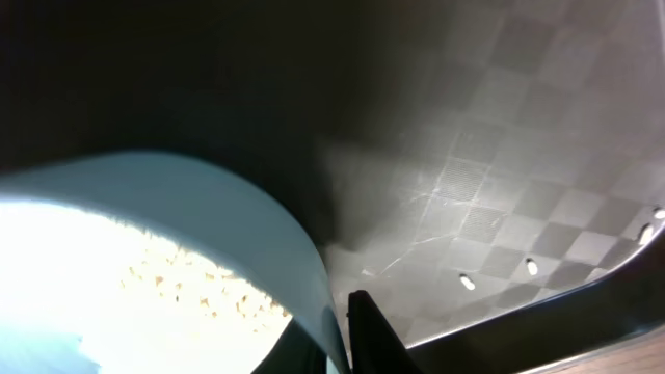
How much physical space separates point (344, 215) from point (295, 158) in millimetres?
23

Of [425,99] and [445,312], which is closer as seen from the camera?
[425,99]

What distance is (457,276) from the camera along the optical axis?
4.43 inches

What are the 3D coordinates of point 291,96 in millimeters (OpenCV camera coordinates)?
(-11, -23, 86)

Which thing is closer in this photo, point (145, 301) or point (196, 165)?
point (196, 165)

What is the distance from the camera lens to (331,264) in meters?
0.112

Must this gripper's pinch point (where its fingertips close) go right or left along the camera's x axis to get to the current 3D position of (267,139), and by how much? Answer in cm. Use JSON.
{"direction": "left", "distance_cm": 1.7}

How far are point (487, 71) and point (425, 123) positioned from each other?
0.062 ft

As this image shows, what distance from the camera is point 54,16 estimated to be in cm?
8.0

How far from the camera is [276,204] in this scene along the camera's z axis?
0.324ft

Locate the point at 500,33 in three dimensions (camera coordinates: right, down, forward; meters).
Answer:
(0.038, -0.036, 0.078)

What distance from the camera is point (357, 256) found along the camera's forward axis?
11.0 centimetres

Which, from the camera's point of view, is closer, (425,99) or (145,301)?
(425,99)

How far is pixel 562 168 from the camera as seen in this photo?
3.67 inches

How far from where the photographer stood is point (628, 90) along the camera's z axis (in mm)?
83

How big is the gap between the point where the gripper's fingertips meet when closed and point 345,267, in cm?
1.9

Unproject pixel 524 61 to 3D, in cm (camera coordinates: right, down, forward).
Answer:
(4.5, -3.0, 8.0)

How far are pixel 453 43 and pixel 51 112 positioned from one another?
0.107 metres

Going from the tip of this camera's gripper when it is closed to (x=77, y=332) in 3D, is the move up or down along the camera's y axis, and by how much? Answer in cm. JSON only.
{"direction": "down", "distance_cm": 1.8}

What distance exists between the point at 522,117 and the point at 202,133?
0.085 meters

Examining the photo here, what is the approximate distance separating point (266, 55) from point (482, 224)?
7.8 cm

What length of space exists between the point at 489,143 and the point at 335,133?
0.137ft

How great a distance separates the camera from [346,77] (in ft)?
0.275

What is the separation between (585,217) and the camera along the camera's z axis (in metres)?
0.100

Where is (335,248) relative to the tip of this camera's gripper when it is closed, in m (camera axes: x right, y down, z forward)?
(0.001, -0.014, 0.013)
